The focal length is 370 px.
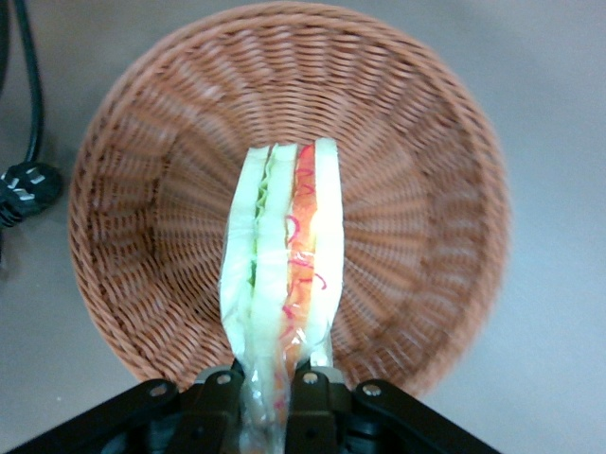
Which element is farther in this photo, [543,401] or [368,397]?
[543,401]

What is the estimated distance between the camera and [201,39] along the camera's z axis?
0.751 ft

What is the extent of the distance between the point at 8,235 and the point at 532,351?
0.449 meters

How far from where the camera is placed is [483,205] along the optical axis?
0.801 feet

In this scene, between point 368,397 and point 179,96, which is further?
point 179,96

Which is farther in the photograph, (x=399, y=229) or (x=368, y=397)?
(x=399, y=229)

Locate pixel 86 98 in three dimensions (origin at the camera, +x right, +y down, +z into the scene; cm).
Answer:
(-17.2, -10.5, 28.7)

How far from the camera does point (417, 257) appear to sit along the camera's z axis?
0.283 meters

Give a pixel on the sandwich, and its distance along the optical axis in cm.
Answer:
[284, 255], 13.4 cm

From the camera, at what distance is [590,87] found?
288 mm

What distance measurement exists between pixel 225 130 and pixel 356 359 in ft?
0.662

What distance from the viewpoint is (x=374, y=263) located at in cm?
28.4

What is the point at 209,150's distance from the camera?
277 mm

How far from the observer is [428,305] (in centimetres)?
27.3

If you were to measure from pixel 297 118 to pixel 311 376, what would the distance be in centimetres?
20.3

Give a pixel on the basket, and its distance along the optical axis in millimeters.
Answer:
(407,142), 274 millimeters

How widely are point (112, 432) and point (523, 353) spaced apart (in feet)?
1.070

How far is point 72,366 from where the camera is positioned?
312mm

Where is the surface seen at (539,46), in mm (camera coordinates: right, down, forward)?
(182, -145, 285)
